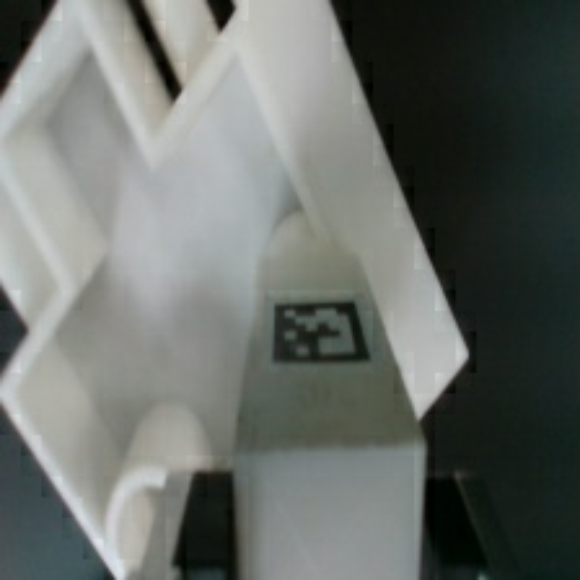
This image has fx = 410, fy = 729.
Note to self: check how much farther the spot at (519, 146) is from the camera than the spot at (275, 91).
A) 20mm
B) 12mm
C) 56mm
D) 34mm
D)
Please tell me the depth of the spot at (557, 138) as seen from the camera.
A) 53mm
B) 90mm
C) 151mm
C)
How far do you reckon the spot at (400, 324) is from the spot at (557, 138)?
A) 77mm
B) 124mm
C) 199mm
A)
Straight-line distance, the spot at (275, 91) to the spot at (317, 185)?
20mm
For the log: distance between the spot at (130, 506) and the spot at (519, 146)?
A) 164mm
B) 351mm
A)
